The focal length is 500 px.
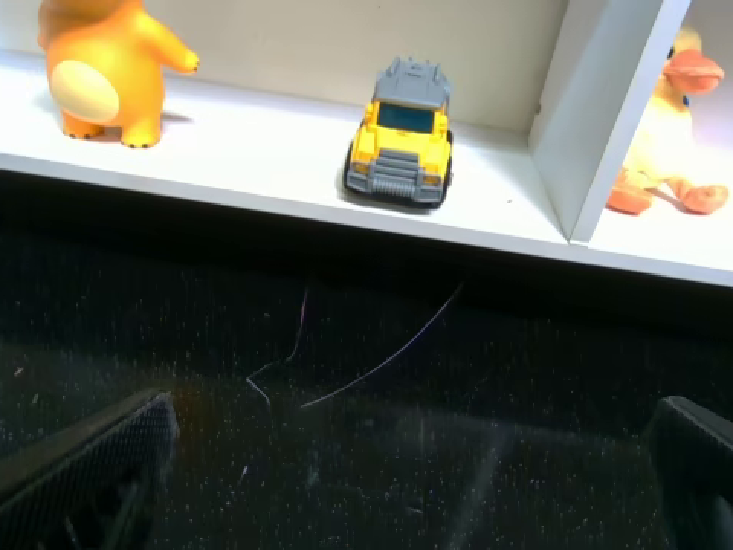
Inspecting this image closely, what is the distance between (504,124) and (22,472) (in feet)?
1.455

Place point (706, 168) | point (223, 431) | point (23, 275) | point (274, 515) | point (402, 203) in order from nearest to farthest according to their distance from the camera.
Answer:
1. point (274, 515)
2. point (223, 431)
3. point (402, 203)
4. point (23, 275)
5. point (706, 168)

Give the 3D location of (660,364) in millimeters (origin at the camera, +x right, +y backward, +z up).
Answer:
(214, -351, -65)

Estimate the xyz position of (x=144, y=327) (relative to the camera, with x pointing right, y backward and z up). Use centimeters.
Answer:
(-14.5, -32.7, -3.4)

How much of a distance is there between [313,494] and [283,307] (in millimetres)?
146

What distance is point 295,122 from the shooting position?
0.397m

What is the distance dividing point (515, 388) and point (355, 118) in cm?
25.6

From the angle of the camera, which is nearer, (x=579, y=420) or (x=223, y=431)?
(x=223, y=431)

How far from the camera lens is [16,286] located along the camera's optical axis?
346mm

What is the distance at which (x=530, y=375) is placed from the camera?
0.328 meters

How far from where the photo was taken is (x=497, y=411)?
0.983 feet

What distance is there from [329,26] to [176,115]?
14.8cm

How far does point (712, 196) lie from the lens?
322 mm

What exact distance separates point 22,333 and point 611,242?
14.30 inches

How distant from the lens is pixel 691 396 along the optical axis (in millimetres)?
327

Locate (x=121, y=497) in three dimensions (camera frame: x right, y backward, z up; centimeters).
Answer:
(-4.1, -8.4, -3.7)

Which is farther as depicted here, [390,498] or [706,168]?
[706,168]

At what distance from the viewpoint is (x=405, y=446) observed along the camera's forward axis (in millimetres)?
272

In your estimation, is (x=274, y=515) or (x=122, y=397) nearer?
(x=274, y=515)

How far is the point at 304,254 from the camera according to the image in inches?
16.44

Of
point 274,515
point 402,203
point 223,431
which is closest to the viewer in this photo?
point 274,515

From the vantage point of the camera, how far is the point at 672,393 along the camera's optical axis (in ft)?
1.078

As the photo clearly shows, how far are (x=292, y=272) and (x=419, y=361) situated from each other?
129mm
